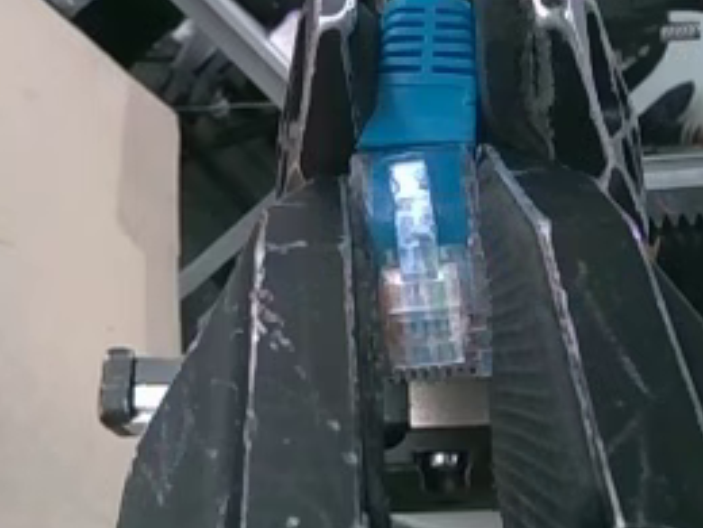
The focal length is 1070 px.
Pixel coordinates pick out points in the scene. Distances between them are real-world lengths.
The distance from point (366, 50) to point (133, 88) is 64cm.
Point (133, 88) and point (534, 320) differ in depth, and the closer of them is point (534, 320).
Seen from the camera, point (528, 20) lies at a depth of 11cm.
Going straight from point (347, 28) to point (528, 20) covers 2cm.
